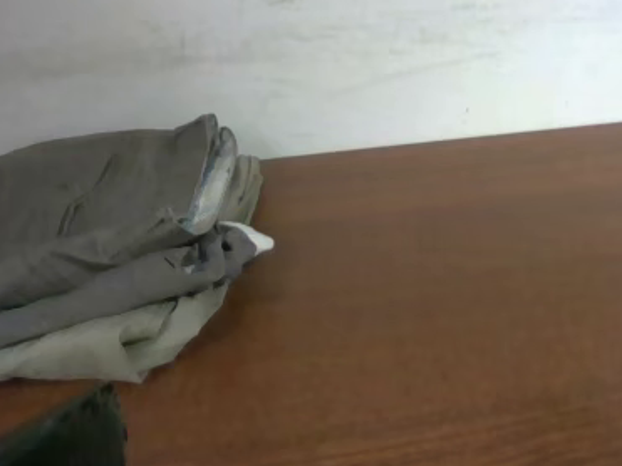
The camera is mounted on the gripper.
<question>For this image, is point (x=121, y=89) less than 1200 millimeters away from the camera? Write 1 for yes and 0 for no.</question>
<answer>1</answer>
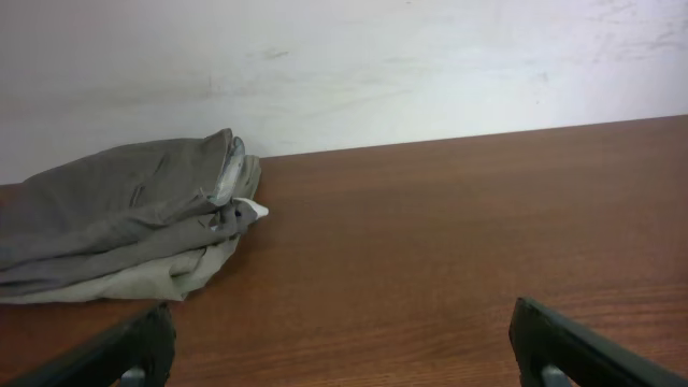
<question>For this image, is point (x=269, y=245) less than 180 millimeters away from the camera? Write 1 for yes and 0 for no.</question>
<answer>0</answer>
